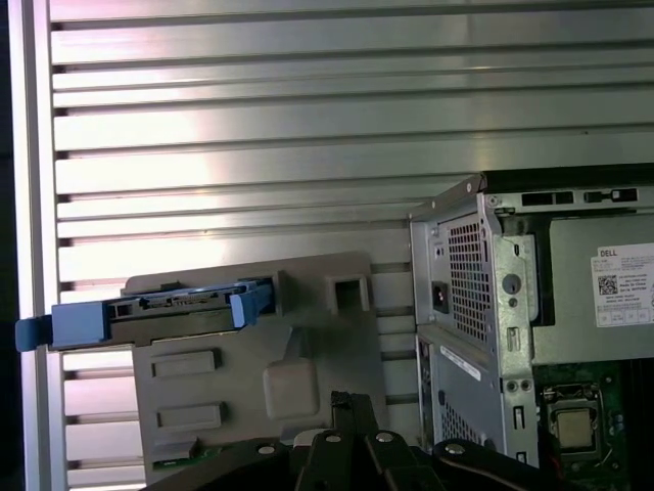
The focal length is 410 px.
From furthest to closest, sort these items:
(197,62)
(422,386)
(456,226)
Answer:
(197,62)
(422,386)
(456,226)

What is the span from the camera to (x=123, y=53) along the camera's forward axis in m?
0.37

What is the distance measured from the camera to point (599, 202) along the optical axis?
0.667 ft

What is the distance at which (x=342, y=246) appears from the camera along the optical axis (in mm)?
369

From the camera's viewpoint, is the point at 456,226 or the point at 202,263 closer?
the point at 456,226

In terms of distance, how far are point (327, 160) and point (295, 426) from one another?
9.42 inches

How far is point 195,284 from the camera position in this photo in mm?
359

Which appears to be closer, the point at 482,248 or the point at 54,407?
the point at 482,248

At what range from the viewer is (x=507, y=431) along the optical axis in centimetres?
19.4

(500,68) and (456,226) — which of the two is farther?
(500,68)

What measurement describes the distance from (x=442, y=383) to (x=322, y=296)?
12.6 cm

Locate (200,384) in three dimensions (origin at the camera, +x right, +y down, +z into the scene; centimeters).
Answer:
(-11.1, 11.7, 35.4)

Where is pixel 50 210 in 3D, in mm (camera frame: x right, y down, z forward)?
(-251, -36, 363)

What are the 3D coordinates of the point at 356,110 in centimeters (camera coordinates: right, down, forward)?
(2.6, -12.9, 37.3)

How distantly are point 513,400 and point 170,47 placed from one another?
0.39 m

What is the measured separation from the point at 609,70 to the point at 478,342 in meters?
0.31

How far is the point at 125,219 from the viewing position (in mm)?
365

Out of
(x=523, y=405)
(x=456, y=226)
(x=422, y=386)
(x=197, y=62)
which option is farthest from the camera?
(x=197, y=62)

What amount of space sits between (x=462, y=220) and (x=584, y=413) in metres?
0.22

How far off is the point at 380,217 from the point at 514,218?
6.91 inches

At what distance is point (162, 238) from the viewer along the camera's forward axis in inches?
14.37

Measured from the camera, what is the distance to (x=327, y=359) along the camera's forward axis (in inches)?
14.15

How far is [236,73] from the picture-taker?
1.219 feet
